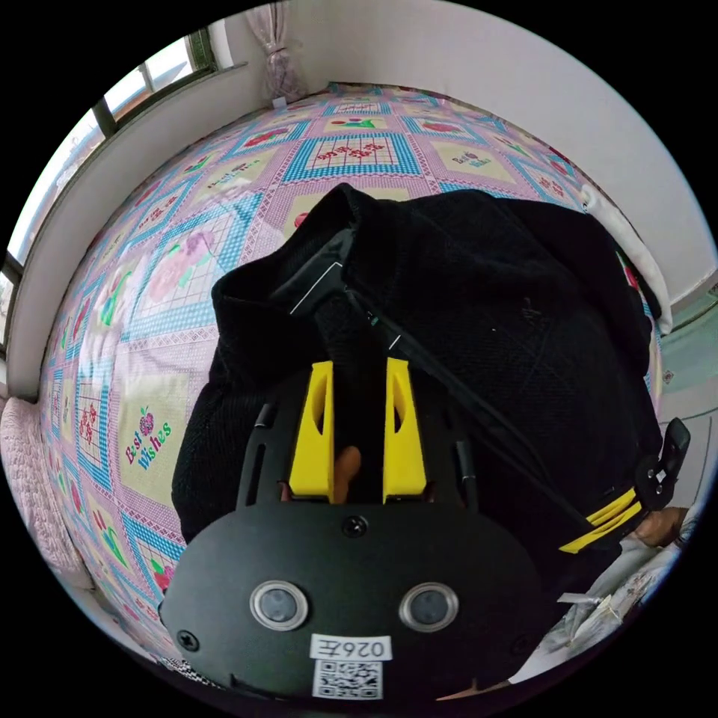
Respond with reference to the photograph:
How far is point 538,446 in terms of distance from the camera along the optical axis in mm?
124

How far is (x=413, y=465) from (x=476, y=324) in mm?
127

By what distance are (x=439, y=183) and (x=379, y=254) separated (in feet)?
0.70

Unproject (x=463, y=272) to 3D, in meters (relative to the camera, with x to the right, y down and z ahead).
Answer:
(0.080, -0.074, 0.148)

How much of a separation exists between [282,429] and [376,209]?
0.550 ft

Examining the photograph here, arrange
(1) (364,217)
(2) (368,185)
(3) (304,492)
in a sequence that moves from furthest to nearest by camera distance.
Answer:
(2) (368,185)
(1) (364,217)
(3) (304,492)

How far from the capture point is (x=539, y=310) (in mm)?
151

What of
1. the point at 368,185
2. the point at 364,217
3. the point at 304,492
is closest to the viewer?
the point at 304,492

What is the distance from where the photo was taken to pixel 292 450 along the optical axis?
0.237 ft

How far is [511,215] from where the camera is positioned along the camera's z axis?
159 mm

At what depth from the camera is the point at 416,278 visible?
5.89 inches

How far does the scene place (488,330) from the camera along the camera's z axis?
148 mm

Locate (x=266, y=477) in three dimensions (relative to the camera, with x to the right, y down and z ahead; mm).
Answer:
(-33, 39, 62)

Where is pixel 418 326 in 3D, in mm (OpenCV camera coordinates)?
(41, -29, 151)

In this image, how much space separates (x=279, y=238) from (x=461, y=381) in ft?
0.74

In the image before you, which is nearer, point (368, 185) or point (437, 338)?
point (437, 338)

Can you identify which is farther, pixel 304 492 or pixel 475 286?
pixel 475 286

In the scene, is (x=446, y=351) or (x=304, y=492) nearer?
(x=304, y=492)

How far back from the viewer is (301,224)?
173 mm

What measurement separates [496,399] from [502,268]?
110 millimetres

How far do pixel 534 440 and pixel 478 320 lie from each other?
106mm

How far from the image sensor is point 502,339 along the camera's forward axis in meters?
0.15

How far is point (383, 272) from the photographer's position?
0.15 metres
